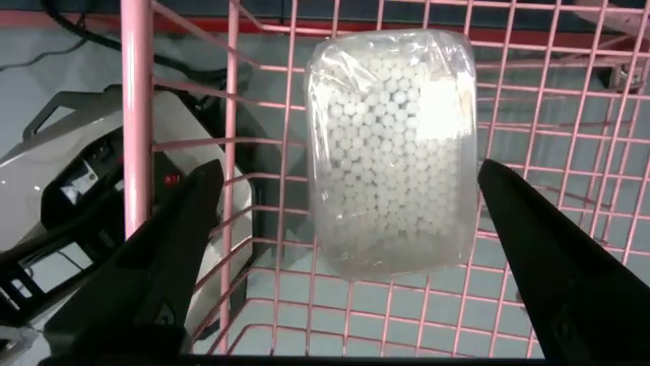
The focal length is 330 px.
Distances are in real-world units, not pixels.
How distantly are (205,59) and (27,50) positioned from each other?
51.2 centimetres

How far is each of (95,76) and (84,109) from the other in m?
0.29

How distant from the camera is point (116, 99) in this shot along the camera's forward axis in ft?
2.07

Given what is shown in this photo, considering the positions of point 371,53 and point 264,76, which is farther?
point 264,76

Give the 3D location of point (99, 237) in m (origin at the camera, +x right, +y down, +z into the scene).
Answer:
(-0.424, 0.104, 0.618)

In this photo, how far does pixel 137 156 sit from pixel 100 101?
67.2 cm

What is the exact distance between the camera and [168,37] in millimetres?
823

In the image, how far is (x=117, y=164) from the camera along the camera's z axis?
68.9 centimetres

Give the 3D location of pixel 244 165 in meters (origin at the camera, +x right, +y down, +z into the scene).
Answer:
(-0.186, -0.039, 0.768)

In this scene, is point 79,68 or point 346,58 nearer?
point 346,58

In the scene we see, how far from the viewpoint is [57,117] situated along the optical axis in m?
0.70

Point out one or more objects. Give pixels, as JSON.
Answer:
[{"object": "swab tub", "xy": [391, 153]}]

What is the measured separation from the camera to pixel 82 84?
2.906 feet

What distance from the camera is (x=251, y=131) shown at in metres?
0.83

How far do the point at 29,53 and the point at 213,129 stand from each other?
0.65 meters

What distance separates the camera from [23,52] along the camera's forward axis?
0.89 m

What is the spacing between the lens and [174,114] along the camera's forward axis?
0.64 m
